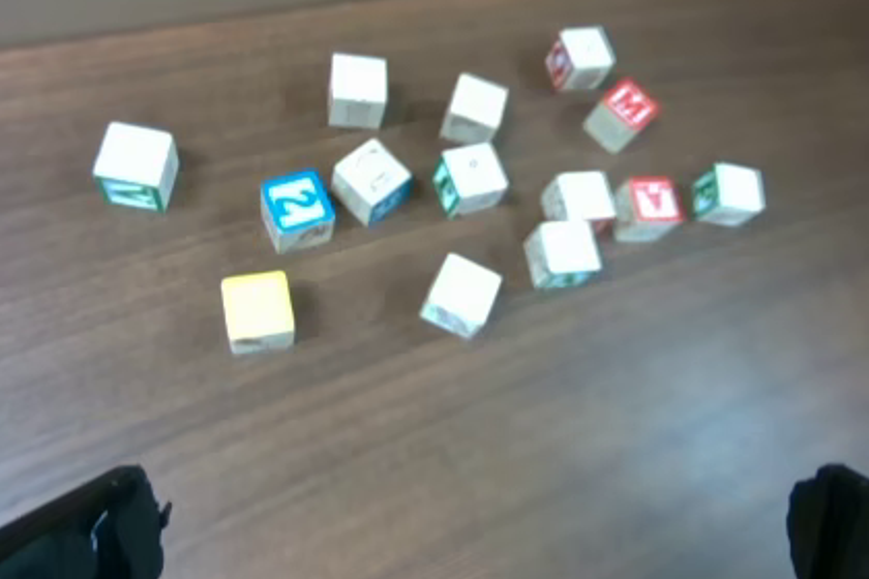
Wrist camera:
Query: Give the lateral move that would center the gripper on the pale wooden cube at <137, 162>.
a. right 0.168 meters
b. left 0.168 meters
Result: b. left 0.168 meters
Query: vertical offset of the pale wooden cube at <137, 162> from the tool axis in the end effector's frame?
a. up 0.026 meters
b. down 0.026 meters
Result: b. down 0.026 meters
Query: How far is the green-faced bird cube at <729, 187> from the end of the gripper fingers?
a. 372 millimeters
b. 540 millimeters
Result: a. 372 millimeters
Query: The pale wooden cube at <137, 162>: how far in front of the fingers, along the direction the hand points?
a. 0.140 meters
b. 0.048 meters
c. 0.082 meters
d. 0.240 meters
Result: d. 0.240 meters
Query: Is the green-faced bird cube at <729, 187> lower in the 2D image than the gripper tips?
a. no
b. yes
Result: a. no
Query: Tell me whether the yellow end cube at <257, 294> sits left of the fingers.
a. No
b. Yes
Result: b. Yes
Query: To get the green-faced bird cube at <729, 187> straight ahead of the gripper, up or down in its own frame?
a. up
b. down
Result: b. down
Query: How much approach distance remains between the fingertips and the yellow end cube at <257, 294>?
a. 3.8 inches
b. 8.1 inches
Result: b. 8.1 inches
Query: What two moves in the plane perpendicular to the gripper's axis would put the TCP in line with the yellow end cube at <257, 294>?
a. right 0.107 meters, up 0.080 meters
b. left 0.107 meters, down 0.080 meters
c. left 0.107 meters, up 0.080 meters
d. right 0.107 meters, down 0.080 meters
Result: b. left 0.107 meters, down 0.080 meters
